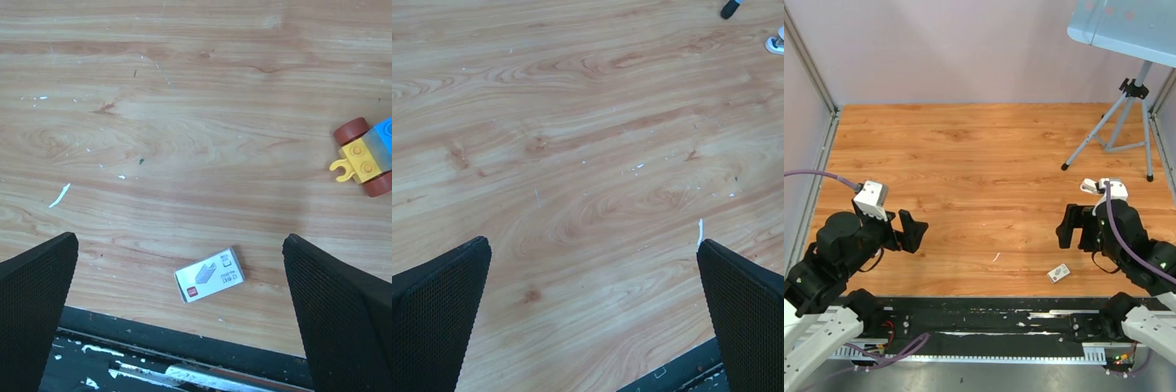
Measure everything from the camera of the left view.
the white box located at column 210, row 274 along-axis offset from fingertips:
64 millimeters
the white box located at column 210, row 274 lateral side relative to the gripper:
right
